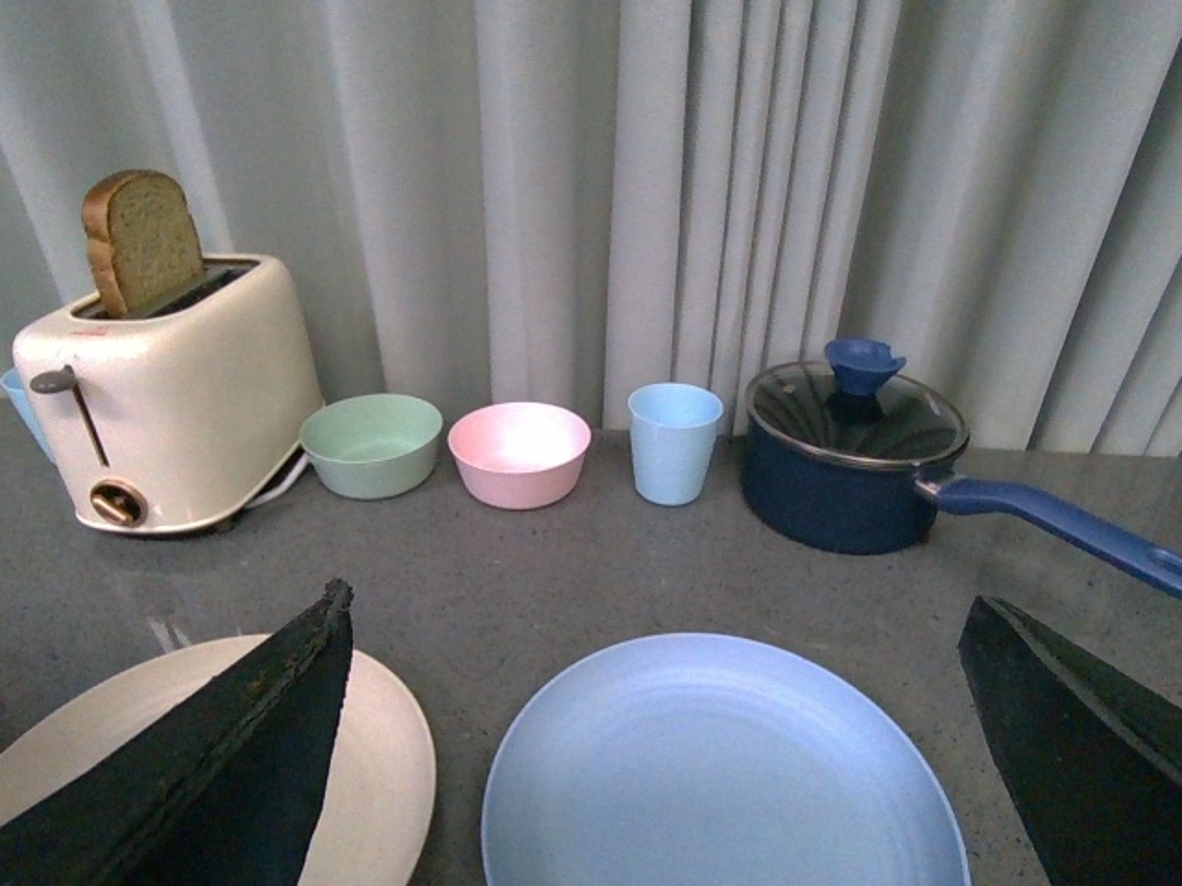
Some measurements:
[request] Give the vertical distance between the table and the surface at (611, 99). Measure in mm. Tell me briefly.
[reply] It's 289 millimetres up.
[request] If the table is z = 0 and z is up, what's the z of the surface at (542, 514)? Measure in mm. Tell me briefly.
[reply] Its height is 0 millimetres.
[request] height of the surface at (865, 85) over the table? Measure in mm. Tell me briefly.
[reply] It's 307 millimetres up.
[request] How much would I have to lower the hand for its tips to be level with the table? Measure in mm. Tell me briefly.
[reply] The tips are 279 millimetres up.
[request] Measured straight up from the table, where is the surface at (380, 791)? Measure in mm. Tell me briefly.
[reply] It's 16 millimetres up.
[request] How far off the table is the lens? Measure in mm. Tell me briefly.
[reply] It's 350 millimetres up.
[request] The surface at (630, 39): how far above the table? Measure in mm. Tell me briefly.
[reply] Its height is 332 millimetres.
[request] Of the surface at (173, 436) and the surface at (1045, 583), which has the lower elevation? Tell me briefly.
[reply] It's the surface at (1045, 583).
